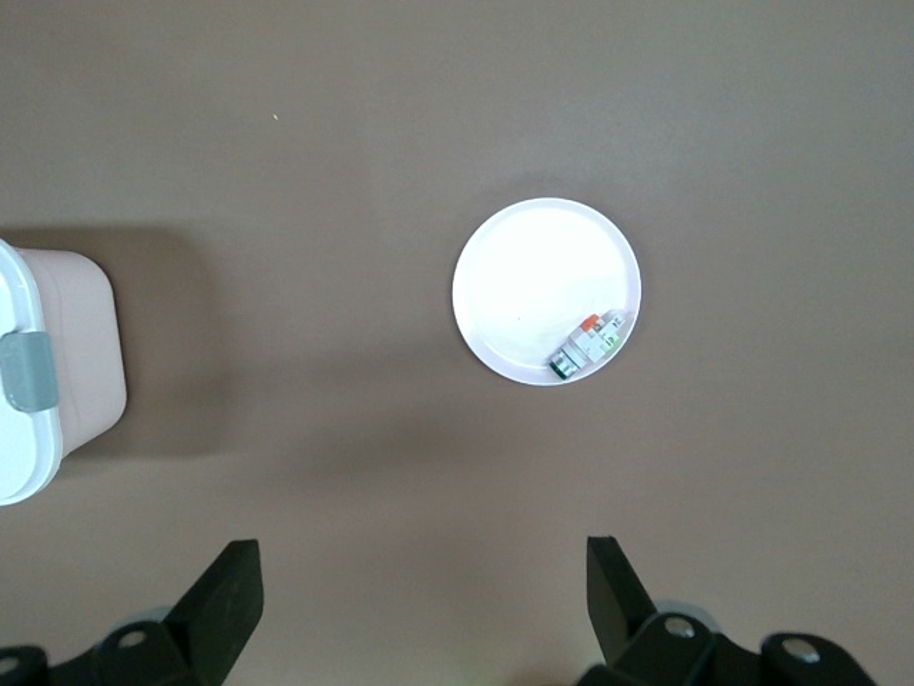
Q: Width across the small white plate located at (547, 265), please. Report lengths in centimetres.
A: 18.5 centimetres
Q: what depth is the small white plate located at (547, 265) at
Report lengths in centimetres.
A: 55.1 centimetres
